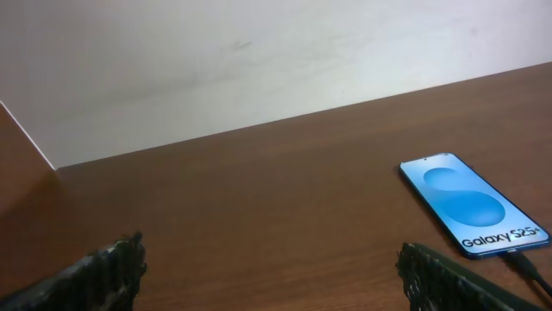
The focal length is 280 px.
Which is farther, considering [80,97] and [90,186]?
[80,97]

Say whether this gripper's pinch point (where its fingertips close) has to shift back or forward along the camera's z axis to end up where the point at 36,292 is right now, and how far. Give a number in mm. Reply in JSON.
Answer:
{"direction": "back", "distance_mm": 34}

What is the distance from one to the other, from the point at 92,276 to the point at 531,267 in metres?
0.317

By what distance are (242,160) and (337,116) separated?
8.69 inches

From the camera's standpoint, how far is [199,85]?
0.595 meters

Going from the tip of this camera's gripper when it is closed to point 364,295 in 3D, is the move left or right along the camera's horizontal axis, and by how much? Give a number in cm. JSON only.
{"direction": "right", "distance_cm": 8.0}

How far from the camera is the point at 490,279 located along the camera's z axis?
0.238m

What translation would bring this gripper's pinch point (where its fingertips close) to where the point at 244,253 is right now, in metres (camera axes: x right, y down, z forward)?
(-0.036, 0.079, 0.230)

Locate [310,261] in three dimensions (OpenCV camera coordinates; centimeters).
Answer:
(3.5, 11.1, 29.6)

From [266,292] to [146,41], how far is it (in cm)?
51.8

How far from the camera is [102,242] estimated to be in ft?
1.321

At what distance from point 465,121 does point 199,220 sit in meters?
0.451

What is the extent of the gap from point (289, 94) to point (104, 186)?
16.51 inches

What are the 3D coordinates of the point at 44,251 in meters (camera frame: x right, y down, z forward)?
(-0.346, 0.143, 0.413)

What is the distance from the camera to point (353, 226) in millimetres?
323

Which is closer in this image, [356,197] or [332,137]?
[356,197]

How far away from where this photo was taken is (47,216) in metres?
0.503

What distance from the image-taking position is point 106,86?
0.593 meters

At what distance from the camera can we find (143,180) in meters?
0.536

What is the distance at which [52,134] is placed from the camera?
0.642 meters

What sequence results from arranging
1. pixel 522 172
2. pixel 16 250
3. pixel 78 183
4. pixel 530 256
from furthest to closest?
pixel 78 183 → pixel 16 250 → pixel 522 172 → pixel 530 256

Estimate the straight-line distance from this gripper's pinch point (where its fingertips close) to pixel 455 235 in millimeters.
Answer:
255

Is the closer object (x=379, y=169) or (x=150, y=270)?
(x=150, y=270)

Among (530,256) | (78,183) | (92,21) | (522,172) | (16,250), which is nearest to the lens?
(530,256)

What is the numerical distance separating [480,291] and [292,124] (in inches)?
21.41

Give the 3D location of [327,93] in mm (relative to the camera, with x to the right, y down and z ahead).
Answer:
(110, -135, 609)

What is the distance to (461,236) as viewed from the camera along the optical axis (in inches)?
10.62
